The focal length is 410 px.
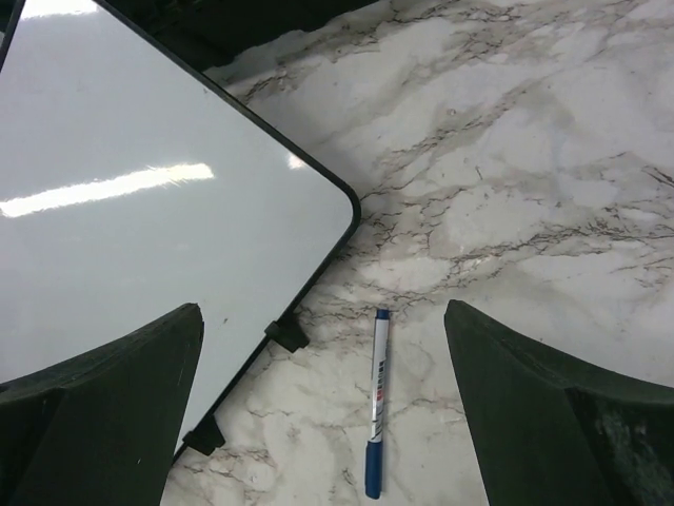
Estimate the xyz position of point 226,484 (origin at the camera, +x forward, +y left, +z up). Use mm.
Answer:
(403, 111, -225)

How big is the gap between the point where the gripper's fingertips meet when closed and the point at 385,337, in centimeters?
17.7

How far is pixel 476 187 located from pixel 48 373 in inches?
10.65

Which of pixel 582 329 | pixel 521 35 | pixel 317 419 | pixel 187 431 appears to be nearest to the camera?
pixel 582 329

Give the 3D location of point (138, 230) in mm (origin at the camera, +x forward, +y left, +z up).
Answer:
(337, 165, 20)

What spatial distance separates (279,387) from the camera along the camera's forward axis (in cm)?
37.6

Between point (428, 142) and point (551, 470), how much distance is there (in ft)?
0.870

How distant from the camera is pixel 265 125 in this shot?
0.977 ft

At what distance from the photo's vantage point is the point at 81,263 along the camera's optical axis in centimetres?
35.5

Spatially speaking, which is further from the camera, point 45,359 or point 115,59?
point 45,359

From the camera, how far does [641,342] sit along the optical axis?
235mm

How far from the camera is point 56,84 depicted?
312mm

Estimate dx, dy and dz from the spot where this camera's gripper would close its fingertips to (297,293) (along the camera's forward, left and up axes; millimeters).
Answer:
(183, 28, -11)

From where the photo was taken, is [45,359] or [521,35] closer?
[521,35]

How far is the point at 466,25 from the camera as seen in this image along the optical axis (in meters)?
0.304

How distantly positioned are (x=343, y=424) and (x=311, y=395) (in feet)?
0.125

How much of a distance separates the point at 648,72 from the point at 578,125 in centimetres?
4.4

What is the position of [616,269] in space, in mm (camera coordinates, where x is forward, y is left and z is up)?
(244, -165, -8)

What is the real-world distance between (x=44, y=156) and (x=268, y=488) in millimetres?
343

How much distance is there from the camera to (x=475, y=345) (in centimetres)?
12.9

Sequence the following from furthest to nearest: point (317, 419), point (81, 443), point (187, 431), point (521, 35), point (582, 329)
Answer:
point (187, 431)
point (317, 419)
point (521, 35)
point (582, 329)
point (81, 443)

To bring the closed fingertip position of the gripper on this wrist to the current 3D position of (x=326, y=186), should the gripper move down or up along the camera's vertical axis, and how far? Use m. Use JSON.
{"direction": "up", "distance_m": 0.070}

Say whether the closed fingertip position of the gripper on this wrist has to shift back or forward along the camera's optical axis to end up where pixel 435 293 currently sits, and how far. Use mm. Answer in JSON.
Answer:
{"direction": "forward", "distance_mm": 154}

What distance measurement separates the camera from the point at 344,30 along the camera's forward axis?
0.363 meters

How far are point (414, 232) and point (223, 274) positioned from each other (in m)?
0.156

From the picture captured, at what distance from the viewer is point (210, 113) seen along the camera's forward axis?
0.301 m
